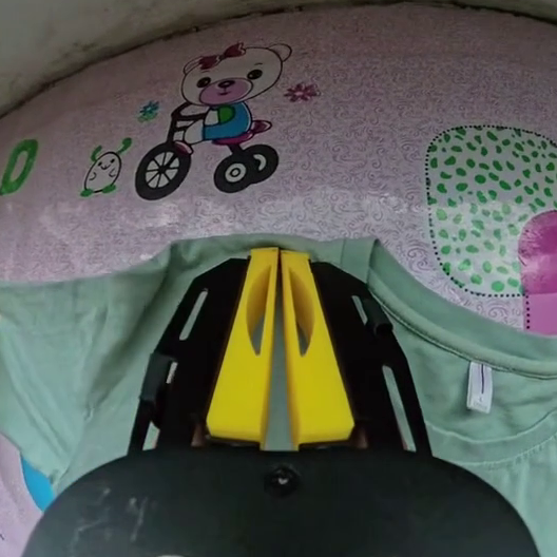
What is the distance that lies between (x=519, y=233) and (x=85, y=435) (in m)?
0.39

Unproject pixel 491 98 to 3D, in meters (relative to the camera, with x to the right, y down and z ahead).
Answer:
(0.187, -0.152, 0.188)

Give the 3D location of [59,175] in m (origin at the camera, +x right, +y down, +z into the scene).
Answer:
(-0.274, -0.121, 0.296)

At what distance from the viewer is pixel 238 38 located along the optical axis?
0.27m

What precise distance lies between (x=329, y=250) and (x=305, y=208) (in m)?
0.04

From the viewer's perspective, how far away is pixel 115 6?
240 millimetres

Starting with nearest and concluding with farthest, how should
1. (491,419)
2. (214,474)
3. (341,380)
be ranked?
1. (214,474)
2. (341,380)
3. (491,419)

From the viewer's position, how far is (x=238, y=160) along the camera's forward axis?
0.23 metres

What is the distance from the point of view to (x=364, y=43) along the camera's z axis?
22.8 cm

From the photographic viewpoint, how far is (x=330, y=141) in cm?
21.8

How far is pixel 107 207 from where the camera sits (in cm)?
26.2

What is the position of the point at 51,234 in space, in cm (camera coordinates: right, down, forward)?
(-26.1, -4.4, 28.0)

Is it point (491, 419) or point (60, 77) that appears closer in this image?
point (491, 419)

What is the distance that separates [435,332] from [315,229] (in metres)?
0.11

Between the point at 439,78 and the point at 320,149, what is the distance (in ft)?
0.44

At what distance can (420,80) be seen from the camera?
0.680 feet

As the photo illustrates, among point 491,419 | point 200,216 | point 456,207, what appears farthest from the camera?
point 200,216

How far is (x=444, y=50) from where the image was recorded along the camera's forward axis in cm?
20.6

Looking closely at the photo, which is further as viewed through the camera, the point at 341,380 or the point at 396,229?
the point at 396,229

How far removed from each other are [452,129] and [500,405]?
208 mm

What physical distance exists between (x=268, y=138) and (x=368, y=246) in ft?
0.41

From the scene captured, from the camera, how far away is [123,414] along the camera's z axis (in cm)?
21.4

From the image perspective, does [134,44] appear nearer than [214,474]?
No
